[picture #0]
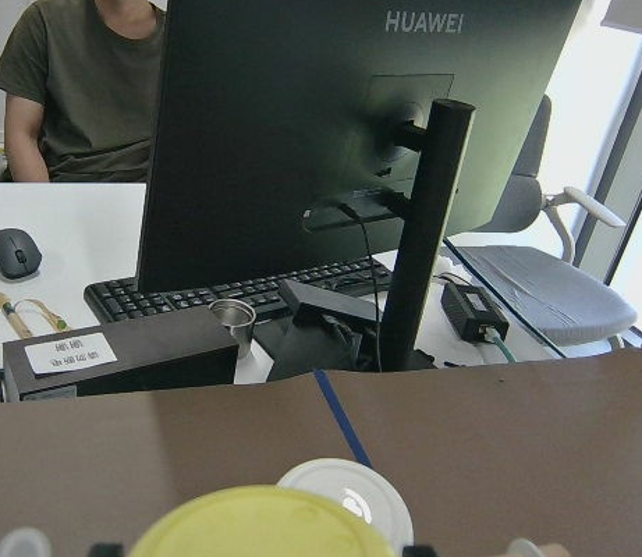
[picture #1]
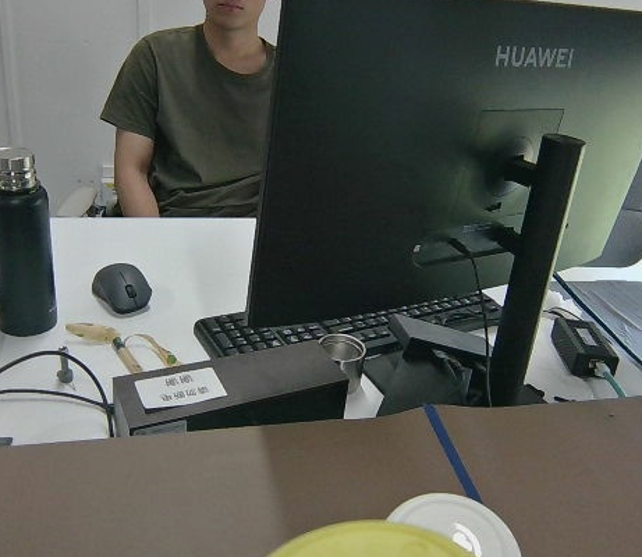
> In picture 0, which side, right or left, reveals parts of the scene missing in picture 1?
right
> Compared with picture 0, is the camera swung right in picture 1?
no
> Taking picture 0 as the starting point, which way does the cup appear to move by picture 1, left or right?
right
